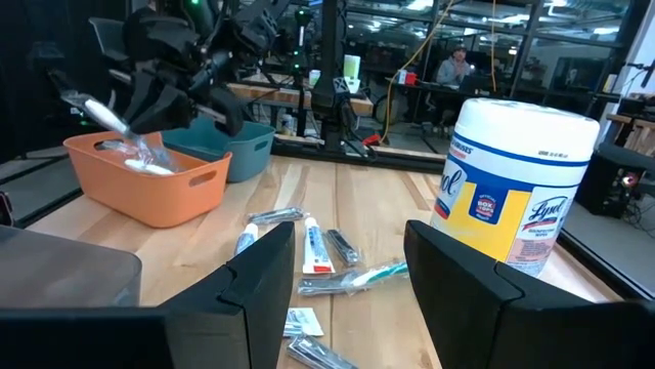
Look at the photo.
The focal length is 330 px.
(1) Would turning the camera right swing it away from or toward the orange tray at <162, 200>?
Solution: Away from
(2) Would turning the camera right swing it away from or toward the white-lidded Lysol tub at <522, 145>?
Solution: Toward
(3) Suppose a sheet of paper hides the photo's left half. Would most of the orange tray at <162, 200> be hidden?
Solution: Yes
